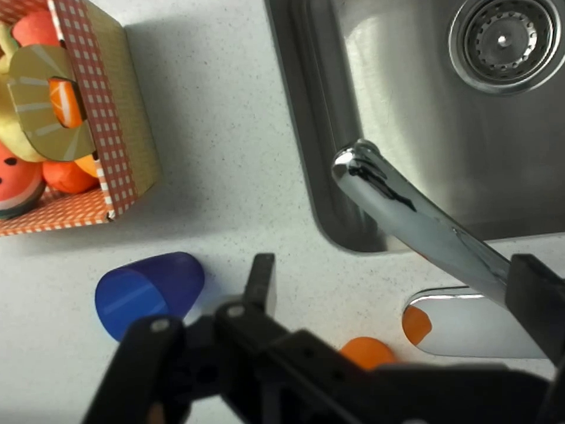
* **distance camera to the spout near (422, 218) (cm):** 21.2
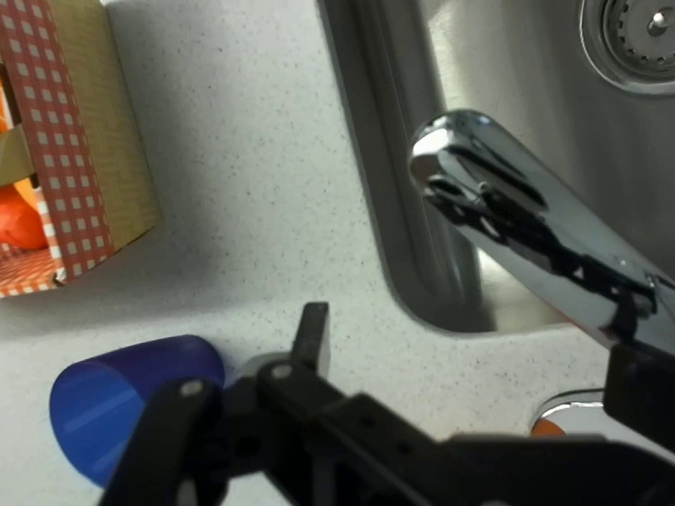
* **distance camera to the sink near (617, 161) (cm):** 36.6
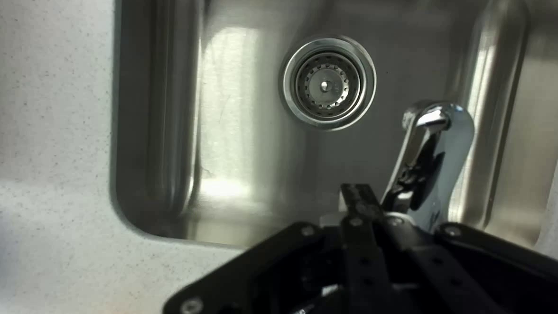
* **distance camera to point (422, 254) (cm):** 9.9
